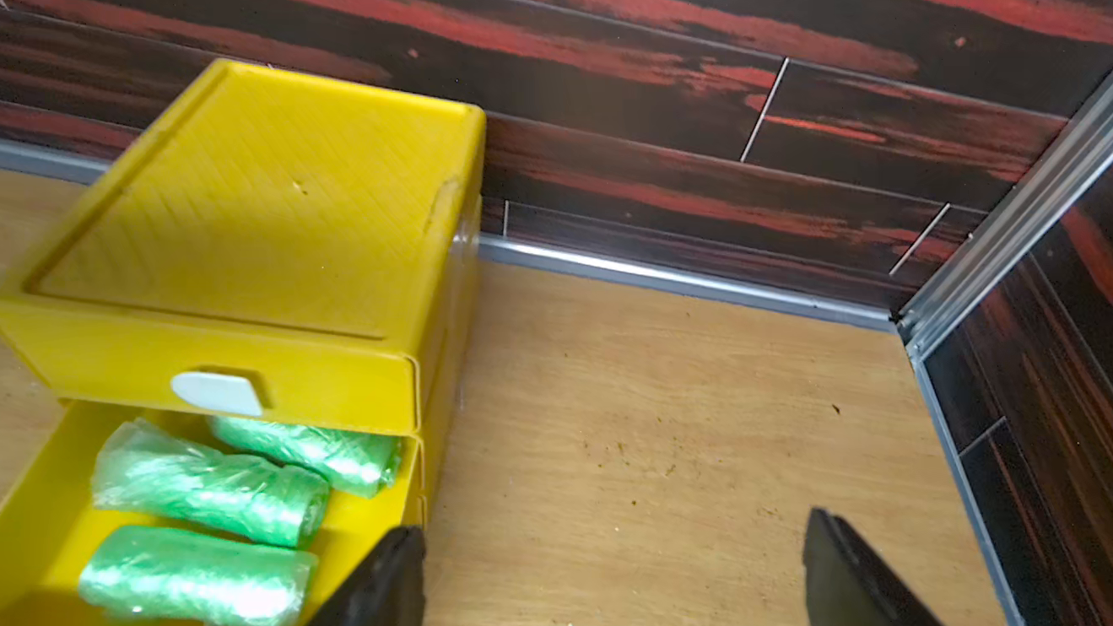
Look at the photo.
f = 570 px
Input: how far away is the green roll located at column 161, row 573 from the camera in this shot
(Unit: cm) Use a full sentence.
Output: The z-distance from the camera to the green roll located at column 161, row 573 is 28.5cm.
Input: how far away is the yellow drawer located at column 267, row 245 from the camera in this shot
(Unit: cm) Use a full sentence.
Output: The z-distance from the camera to the yellow drawer located at column 267, row 245 is 29.7cm.
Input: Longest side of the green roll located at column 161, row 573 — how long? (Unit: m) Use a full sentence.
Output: Along its longest axis, the green roll located at column 161, row 573 measures 0.105m.
